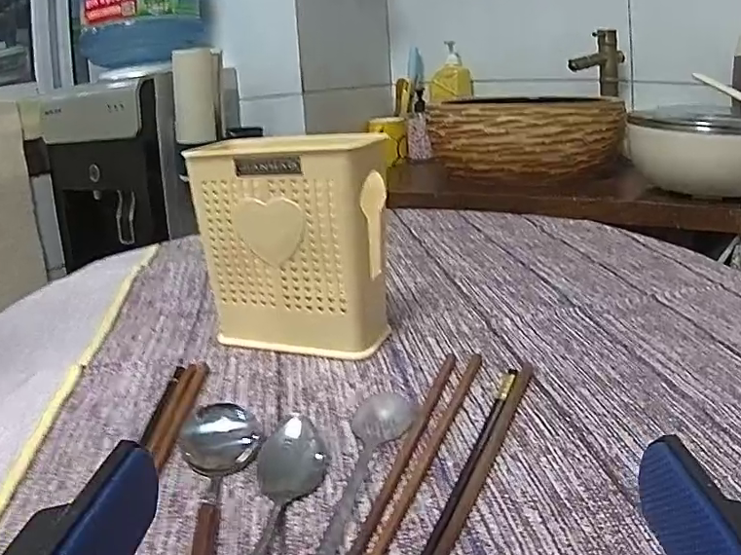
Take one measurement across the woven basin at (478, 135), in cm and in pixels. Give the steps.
True size ≈ 13.2 cm
Edge pixels: (527, 97), (527, 176)
Size in the image = 176 − 97 = 79 px
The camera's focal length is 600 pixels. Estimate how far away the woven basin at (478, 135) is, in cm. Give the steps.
Distance = focal length × true size ÷ size in the image = 600 × 13.2 ÷ 79 = 100.3 cm
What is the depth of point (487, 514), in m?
0.27
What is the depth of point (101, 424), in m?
0.35
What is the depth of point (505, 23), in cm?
129.9
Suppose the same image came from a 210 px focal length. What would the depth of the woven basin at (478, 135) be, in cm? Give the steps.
Distance = focal length × true size ÷ size in the image = 210 × 13.2 ÷ 79 = 35.1 cm
